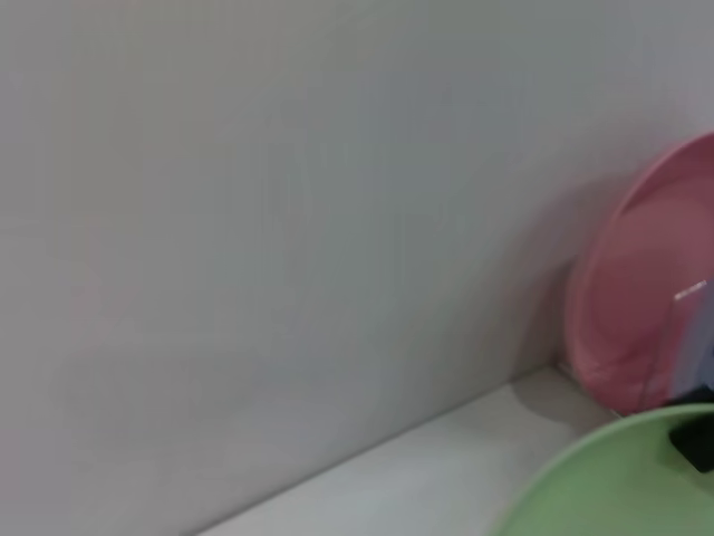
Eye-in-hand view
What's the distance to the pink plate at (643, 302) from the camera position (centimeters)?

46.2 centimeters.

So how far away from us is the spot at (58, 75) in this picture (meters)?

0.247 meters.

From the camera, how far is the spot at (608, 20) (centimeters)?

36.9 centimeters.

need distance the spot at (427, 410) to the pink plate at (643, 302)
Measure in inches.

6.4 inches.

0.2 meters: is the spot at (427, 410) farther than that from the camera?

Yep.

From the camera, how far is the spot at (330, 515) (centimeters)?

42.5 centimeters.

